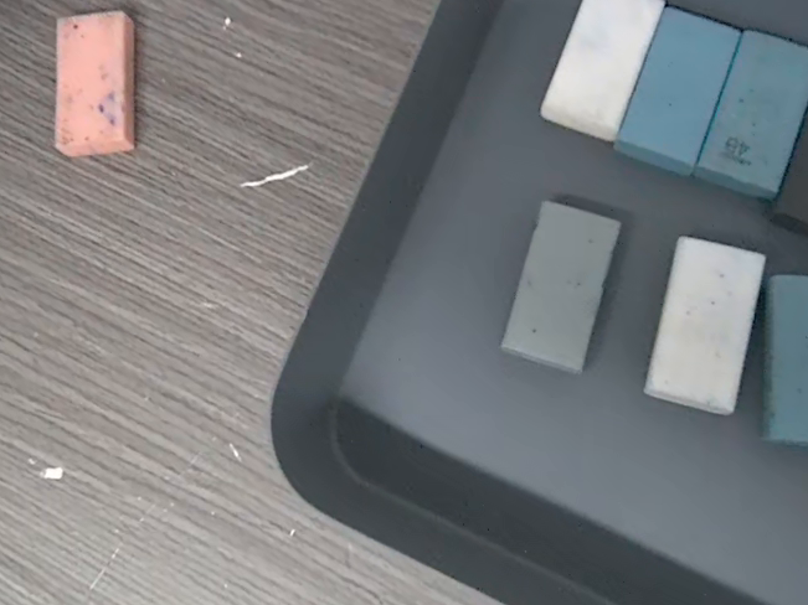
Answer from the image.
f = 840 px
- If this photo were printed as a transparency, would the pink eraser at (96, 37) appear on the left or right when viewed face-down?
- right
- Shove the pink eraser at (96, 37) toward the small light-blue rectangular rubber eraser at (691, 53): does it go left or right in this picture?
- right
